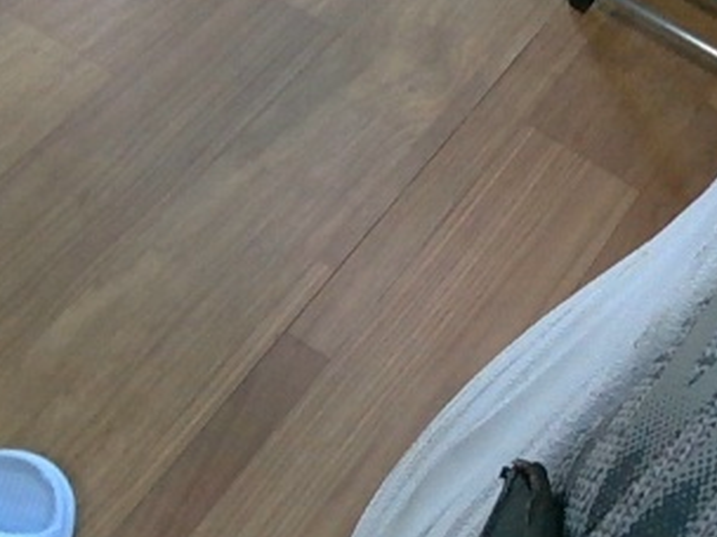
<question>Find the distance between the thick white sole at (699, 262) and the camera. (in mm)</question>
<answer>107 millimetres</answer>
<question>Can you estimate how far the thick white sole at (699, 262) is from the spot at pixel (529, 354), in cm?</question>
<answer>2.4 centimetres</answer>
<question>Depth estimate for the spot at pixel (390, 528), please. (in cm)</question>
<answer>11.4 centimetres</answer>
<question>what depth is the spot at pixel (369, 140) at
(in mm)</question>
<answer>668 millimetres</answer>
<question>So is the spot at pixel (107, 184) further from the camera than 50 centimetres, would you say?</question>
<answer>yes</answer>
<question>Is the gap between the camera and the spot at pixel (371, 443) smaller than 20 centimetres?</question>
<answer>no</answer>
